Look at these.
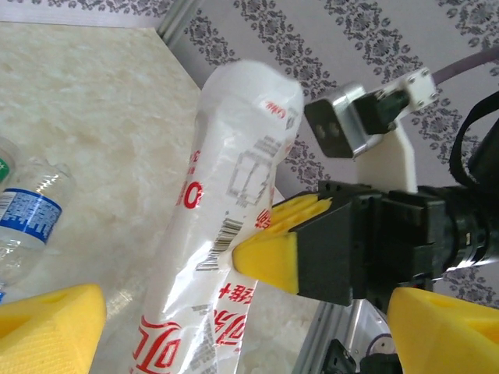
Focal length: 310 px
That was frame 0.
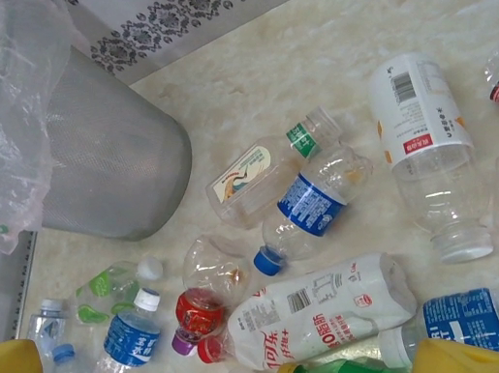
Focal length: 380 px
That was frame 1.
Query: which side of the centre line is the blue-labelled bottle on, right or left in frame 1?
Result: right
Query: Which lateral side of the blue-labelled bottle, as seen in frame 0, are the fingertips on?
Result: right
